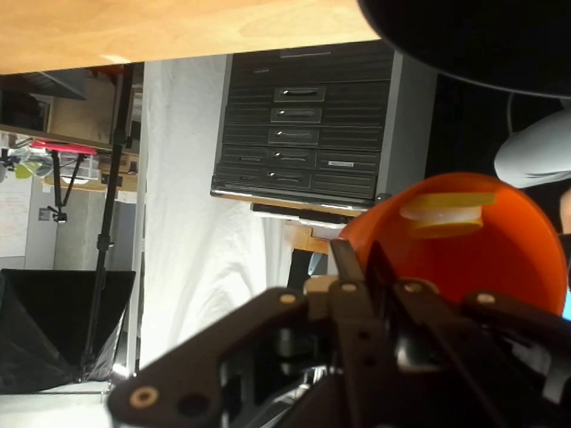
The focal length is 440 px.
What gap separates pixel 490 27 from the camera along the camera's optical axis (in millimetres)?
167

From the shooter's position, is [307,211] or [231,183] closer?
[307,211]

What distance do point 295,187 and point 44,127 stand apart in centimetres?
219.4

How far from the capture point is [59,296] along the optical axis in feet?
4.329

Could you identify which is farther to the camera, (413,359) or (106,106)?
(106,106)

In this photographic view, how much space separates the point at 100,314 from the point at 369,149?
3.299 feet

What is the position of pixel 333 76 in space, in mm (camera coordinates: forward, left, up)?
(1514, -165, 476)

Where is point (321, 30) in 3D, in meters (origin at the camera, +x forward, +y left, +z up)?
(0.304, -0.025, 0.128)

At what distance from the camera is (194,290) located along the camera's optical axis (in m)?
2.249

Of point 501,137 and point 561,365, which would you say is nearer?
point 561,365

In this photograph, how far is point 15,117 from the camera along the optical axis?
2.701 meters

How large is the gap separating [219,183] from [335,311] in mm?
1649

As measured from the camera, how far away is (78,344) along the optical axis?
4.205 feet

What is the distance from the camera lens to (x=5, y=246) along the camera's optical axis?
5.019 meters

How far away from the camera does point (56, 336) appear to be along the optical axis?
4.124ft

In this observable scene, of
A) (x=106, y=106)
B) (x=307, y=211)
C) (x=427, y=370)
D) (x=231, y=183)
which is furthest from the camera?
(x=106, y=106)

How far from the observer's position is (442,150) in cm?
176.1

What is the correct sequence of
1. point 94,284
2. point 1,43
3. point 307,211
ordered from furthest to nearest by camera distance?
point 307,211 > point 94,284 > point 1,43

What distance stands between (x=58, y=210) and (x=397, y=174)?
7.068 ft

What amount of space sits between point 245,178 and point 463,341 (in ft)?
5.226

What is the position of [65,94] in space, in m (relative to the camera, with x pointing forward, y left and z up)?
(2.392, 1.223, 0.662)

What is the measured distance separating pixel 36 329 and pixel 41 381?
17.0cm

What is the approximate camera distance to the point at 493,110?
1651 mm
